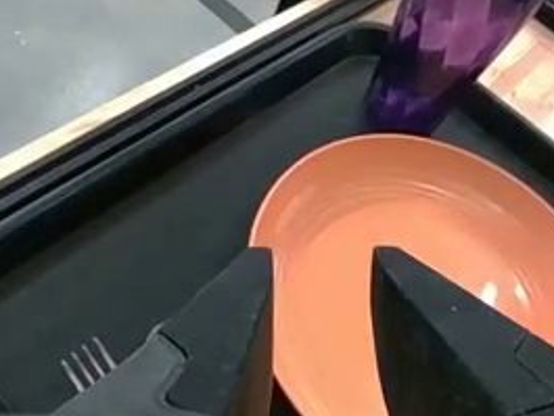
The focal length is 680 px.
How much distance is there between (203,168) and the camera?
18.76 inches

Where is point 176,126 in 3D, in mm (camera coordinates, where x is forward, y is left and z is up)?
(468, 70, 57)

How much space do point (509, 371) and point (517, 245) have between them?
44.5 centimetres

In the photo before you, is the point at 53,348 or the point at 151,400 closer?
the point at 151,400

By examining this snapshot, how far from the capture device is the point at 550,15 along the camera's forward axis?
69.3 cm

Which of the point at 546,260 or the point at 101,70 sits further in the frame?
the point at 101,70

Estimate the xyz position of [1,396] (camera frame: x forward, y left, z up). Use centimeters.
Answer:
(36.0, 14.6, -9.9)

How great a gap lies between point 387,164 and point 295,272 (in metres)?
0.112

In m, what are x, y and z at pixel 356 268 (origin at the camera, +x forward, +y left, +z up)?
(0.457, -0.053, -0.040)

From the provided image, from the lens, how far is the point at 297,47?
1.821 feet

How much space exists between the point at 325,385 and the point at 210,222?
0.422 ft

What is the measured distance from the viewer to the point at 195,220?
17.77 inches

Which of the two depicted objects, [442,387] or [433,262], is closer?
[442,387]

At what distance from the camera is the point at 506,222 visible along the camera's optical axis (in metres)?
0.493

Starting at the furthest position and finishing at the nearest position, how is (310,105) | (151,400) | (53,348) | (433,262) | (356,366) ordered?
1. (310,105)
2. (433,262)
3. (356,366)
4. (53,348)
5. (151,400)

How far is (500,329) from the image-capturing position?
0.079 metres

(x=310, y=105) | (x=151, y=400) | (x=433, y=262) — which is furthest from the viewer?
(x=310, y=105)

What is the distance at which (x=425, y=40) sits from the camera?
0.458 m

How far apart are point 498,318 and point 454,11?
38.3cm

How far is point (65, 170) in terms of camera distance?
1.404 ft

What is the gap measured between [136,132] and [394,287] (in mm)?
388

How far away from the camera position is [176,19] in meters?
1.851

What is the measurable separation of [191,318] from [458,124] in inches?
20.64
